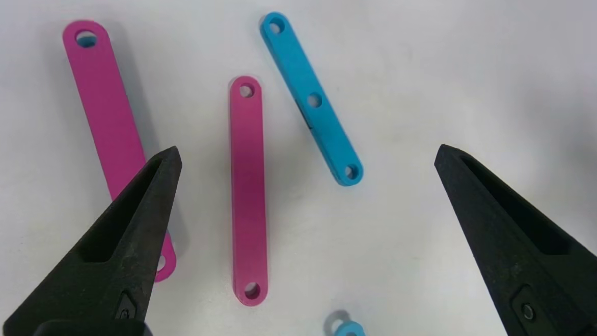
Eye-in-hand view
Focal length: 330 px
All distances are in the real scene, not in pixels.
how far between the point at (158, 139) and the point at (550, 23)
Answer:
approx 14.3 in
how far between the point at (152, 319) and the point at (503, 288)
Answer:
approx 6.0 in
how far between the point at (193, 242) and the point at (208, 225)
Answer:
approx 0.4 in
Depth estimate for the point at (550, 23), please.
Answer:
12.5 in, roughly.
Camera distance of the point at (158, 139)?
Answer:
Approximately 6.7 in.
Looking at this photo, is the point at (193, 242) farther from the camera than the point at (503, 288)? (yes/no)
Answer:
yes
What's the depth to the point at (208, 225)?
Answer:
Around 6.9 in.
